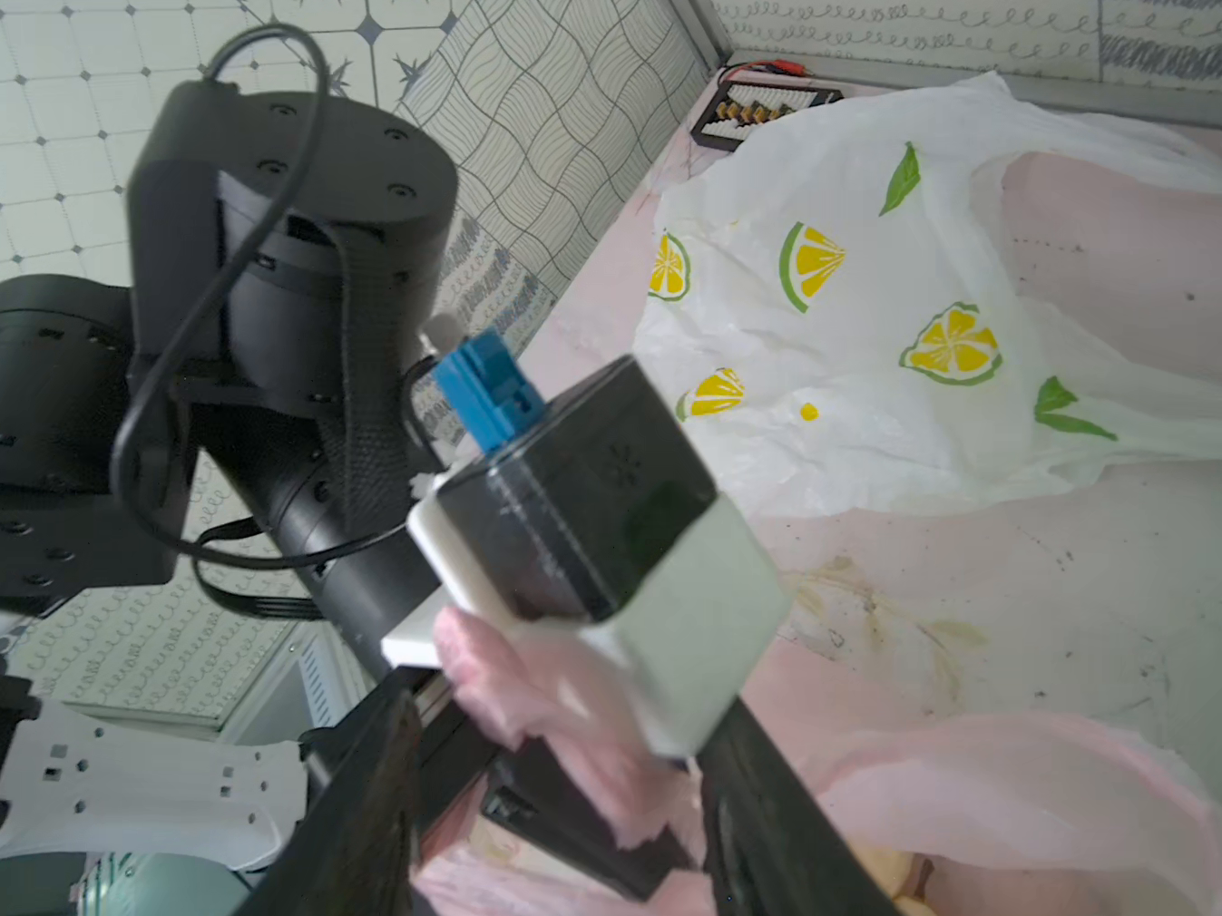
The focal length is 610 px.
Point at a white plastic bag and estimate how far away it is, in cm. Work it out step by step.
Location: (923, 399)
Edges: (977, 78), (1032, 495)
Apparent size = √((1032 - 977)² + (495 - 78)²) = 421 px
True size ≈ 27.1 cm
Depth = focal length · true size / apparent size = 610 · 27.1 / 421 = 39.3 cm
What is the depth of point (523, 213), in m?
0.71
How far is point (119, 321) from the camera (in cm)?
18.7
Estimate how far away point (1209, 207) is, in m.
0.37
